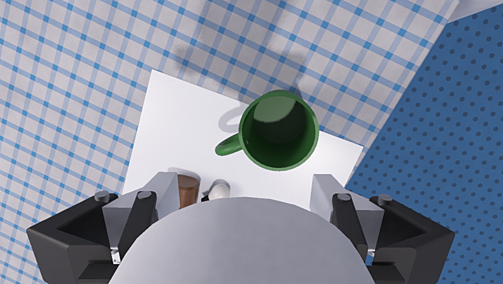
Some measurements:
> If I want the fingers aimed exactly at the surface at (51, 67), how do I shift them without going forward?
left: 249mm and up: 36mm
> depth of the mug
about 312mm
> Side of the bulb with respect to the end effector: left or right?
left
> Must the end effector translate rightward to align with the mug?
yes
> need to line the fingers up with the surface at (169, 98), which way, left or right?
left
> to reach the surface at (101, 181) do the jaws go right?
no
> Where is the bulb vertically relative to where my hand is pointing, in the wrist camera image?
down: 108mm
> How far ahead, along the approach direction, is the bulb from the gripper fingers?
about 172mm
